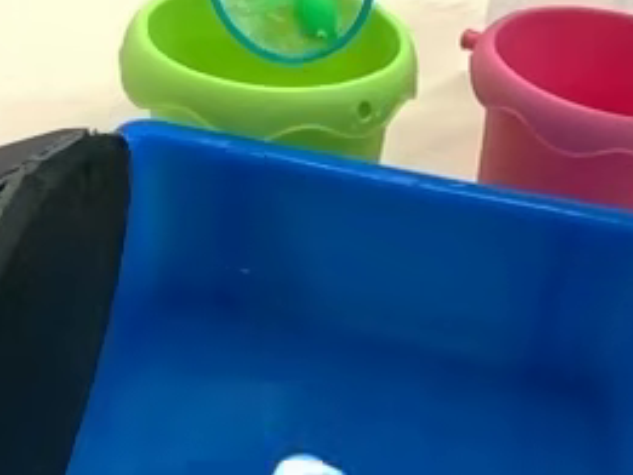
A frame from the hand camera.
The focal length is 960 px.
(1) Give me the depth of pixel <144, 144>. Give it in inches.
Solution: 13.3
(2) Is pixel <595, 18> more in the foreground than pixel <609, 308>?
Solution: No
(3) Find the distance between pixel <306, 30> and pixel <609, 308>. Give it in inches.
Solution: 6.4
